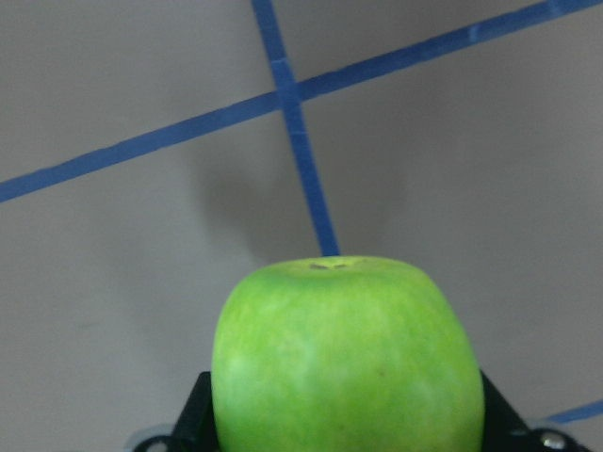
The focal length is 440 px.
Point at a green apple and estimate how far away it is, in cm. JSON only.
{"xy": [344, 353], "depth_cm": 13.2}
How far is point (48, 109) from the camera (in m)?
0.22
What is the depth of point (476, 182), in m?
0.24
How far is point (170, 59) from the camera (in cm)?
21.7
